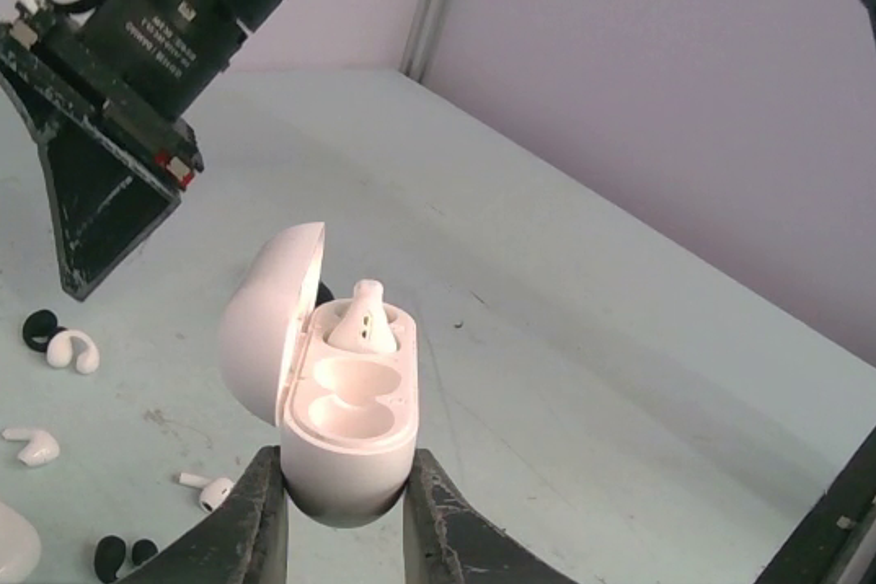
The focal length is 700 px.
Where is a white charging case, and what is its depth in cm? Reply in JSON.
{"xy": [333, 395], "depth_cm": 12.6}
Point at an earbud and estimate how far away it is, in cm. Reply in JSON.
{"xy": [59, 346], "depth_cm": 38.1}
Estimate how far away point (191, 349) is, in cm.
42.6
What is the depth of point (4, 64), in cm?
29.6
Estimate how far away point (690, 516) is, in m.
0.43
